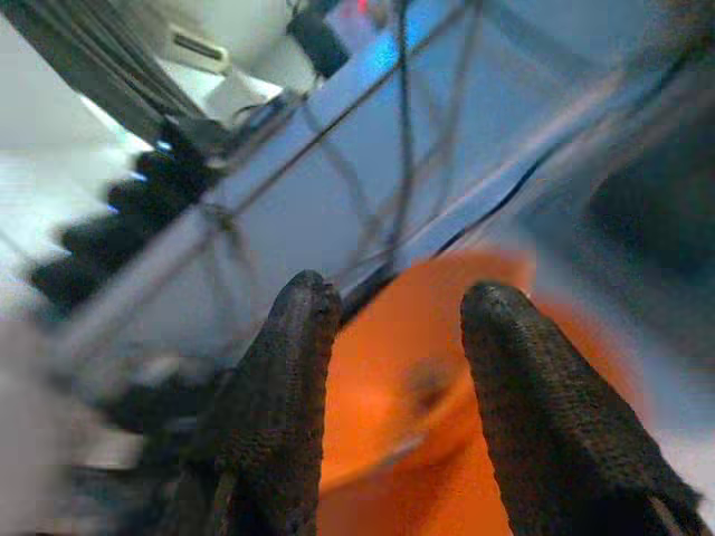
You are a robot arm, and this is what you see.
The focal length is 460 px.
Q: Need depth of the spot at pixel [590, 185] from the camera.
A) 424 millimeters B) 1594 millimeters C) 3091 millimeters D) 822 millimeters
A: A
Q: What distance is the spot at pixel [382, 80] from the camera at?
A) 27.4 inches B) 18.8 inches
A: B
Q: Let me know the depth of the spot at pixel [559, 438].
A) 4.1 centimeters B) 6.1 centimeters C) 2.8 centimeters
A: B
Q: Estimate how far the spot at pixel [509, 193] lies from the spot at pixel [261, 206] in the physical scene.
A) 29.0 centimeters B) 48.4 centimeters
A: A
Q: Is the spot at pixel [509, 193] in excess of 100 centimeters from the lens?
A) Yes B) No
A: B
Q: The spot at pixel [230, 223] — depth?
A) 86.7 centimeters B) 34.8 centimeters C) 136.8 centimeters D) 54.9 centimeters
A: D
